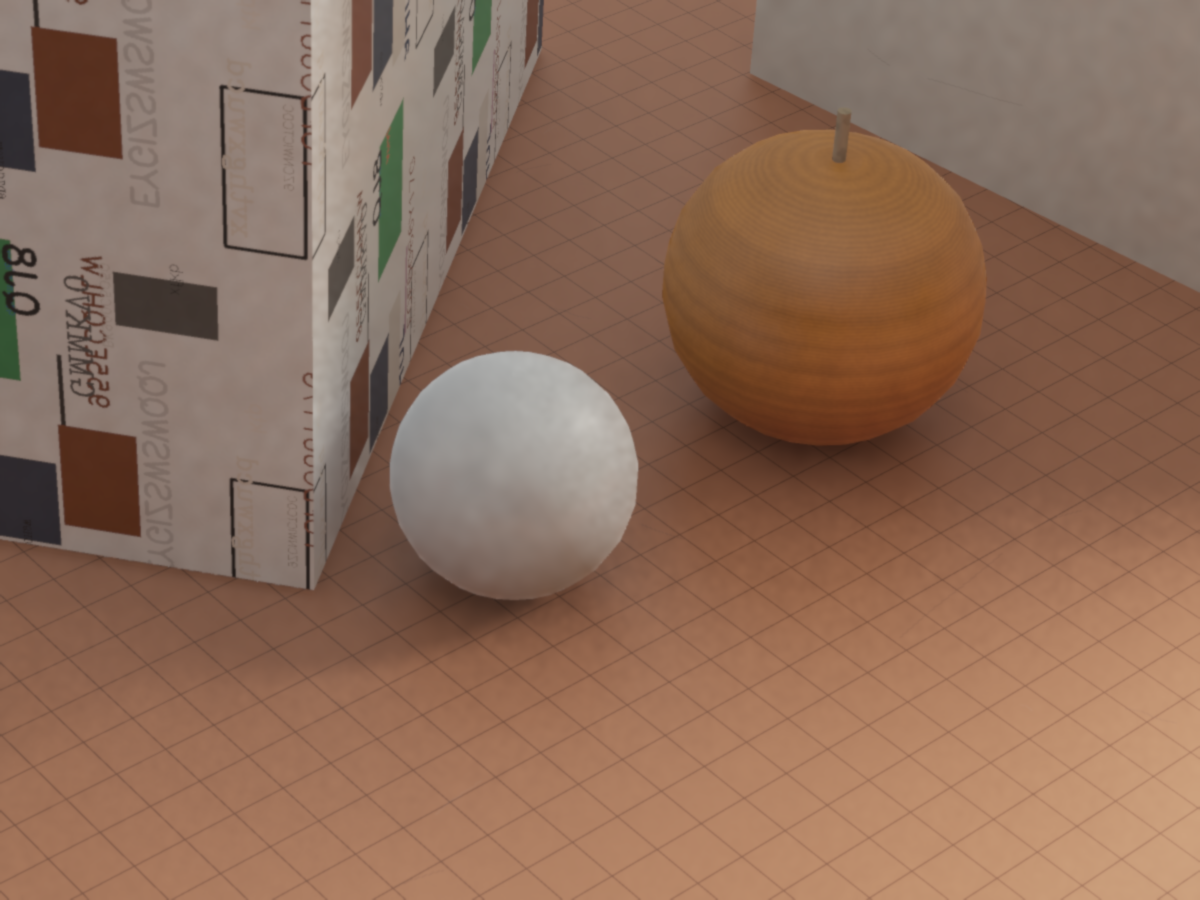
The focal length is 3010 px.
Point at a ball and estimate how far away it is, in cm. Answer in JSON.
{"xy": [513, 475], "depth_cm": 49.7}
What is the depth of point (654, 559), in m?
0.54
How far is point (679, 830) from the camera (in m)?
0.48
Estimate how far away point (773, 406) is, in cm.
54.3
